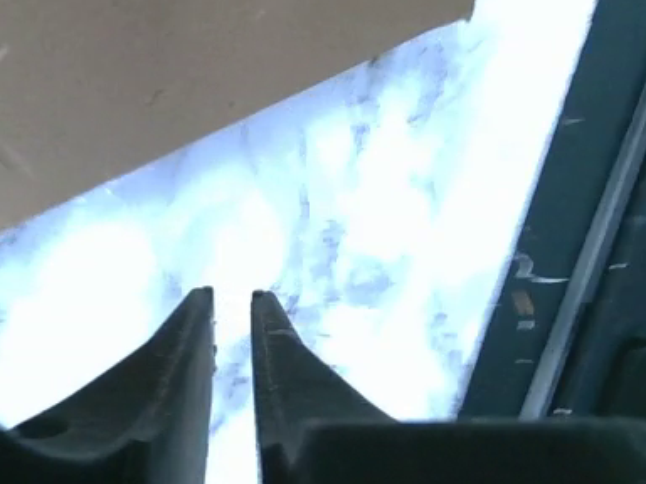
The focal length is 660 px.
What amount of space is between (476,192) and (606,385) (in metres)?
0.09

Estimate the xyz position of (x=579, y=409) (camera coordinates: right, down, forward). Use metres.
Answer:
(0.097, 0.063, 0.260)

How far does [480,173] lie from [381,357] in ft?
0.24

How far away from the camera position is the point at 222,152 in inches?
8.72

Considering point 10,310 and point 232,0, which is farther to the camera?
point 10,310

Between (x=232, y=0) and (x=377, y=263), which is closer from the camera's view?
(x=232, y=0)

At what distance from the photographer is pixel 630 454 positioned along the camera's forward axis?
0.04 m

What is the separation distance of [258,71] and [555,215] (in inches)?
5.02

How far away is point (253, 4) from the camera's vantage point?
0.496 feet

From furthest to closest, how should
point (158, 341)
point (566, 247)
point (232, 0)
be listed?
point (566, 247) → point (232, 0) → point (158, 341)

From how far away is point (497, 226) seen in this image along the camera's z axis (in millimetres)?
239

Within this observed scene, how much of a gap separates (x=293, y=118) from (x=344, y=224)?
0.04 metres

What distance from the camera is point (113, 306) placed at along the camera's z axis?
0.23 metres

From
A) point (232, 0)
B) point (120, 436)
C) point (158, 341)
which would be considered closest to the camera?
point (120, 436)

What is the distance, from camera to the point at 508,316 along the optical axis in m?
0.25

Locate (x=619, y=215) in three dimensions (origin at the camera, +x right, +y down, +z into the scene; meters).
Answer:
(0.106, -0.010, 0.247)

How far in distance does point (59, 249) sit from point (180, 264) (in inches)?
1.67

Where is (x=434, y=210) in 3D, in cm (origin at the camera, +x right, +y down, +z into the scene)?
(3.9, -1.1, 23.5)

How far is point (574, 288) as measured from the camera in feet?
0.82

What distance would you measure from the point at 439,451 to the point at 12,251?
219 millimetres

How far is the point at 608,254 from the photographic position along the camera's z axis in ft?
0.82

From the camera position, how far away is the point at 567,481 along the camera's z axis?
0.03 meters

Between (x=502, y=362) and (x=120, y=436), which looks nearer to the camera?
(x=120, y=436)
